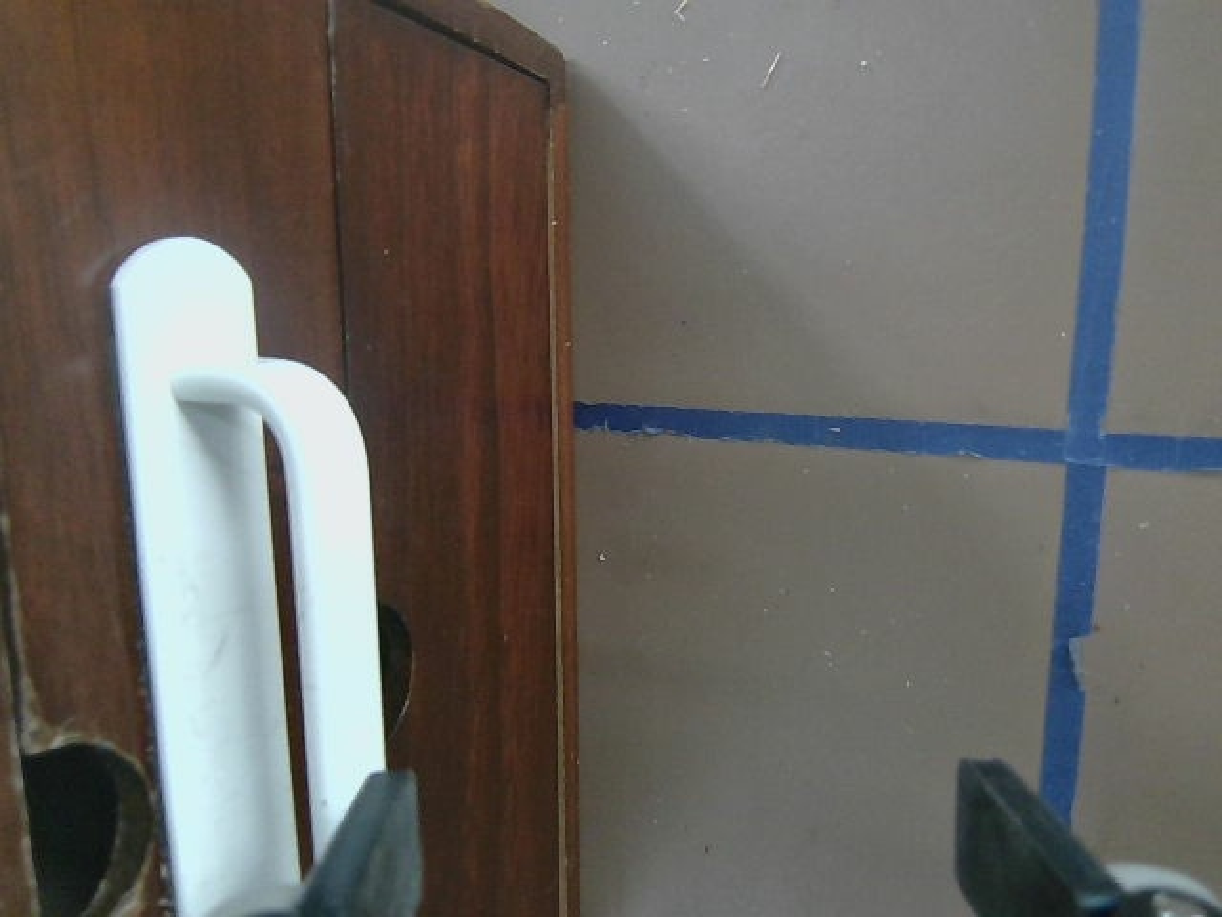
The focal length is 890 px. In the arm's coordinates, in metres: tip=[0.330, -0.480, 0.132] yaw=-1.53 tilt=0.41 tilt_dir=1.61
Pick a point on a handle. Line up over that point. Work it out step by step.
Handle: at (201, 392)
Going straight down, the gripper lands at: (824, 599)
Error right in the image ≈ -0.074 m
Error up in the image ≈ 0.072 m
Image right, in the arm's axes = (cos(yaw), sin(yaw)) = (cos(-1.53), sin(-1.53)) = (0.041, -0.999)
Image up, in the arm's axes = (-sin(yaw), cos(yaw)) = (0.999, 0.041)
Move = error right × image right + error up × image up = -0.074 × (0.041, -0.999) + 0.072 × (0.999, 0.041) = (0.069, 0.077) m
New position = tip + move = (0.330, -0.480) + (0.069, 0.077) = (0.399, -0.403) m
Length of the move = √(0.069² + 0.077²) = 0.103 m
Already lined up (within 0.02 m)? 0.103 ≥ 0.02, so no
